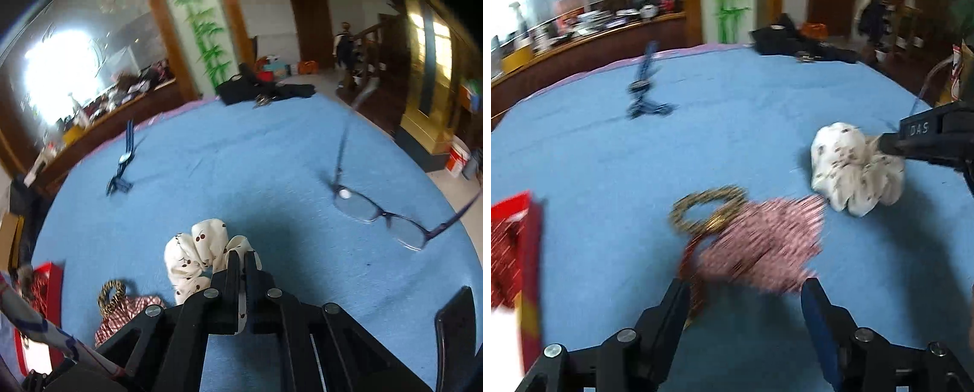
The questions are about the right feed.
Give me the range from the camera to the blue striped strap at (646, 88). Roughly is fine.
16 inches.
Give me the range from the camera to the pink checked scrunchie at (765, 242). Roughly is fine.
7 inches.
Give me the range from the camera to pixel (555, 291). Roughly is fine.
6 inches.
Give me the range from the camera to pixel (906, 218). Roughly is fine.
8 inches.
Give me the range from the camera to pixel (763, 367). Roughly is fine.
5 inches.
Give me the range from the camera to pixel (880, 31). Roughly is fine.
82 inches.
